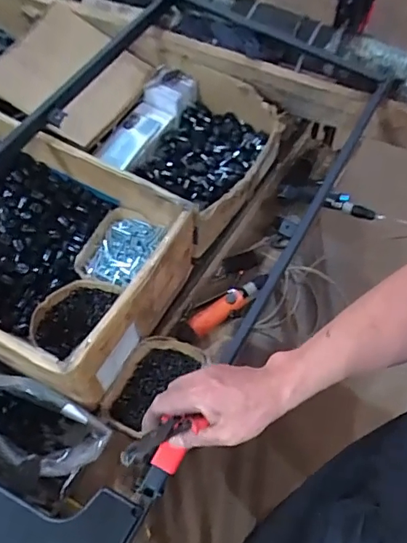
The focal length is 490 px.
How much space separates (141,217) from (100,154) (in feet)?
0.69

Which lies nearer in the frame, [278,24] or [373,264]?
[278,24]

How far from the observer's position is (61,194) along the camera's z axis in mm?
962

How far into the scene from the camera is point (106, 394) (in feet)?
2.61

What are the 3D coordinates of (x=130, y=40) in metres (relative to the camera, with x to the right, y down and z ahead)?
(-0.161, -0.515, 1.135)

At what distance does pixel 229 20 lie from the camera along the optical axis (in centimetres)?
111.4

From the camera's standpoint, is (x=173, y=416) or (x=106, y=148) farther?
(x=106, y=148)

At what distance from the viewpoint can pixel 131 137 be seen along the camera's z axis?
1.08 meters

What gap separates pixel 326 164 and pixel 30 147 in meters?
0.68

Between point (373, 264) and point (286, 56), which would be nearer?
point (286, 56)

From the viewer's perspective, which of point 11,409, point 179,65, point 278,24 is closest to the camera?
point 11,409

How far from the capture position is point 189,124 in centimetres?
112.6

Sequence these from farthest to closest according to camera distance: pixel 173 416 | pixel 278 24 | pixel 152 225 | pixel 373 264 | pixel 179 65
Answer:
1. pixel 373 264
2. pixel 179 65
3. pixel 278 24
4. pixel 152 225
5. pixel 173 416

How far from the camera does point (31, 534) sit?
1.681ft

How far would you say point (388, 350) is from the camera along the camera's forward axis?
502 millimetres

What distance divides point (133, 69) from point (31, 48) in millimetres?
240

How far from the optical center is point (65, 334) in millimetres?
814

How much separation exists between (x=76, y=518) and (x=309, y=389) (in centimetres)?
29.1

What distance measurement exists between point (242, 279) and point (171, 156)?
0.31 meters

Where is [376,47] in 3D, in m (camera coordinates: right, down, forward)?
(0.357, -0.460, 1.021)

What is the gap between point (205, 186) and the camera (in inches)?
40.52

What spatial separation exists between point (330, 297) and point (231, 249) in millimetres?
785

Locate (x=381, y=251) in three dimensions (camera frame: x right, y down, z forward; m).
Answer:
(0.464, -0.052, 1.253)
